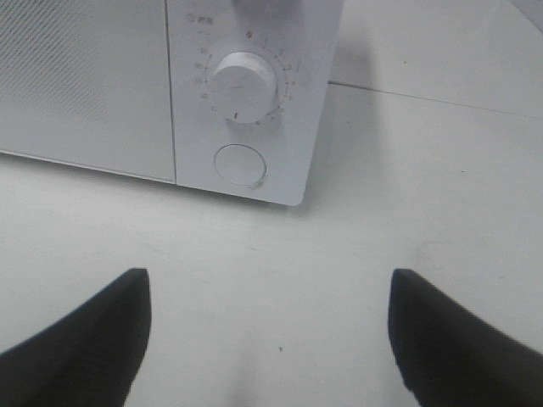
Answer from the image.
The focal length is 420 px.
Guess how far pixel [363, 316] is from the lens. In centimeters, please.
26.1 centimetres
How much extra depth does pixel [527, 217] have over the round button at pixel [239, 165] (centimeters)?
7.3 centimetres
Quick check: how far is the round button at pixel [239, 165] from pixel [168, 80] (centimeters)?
7.1 centimetres
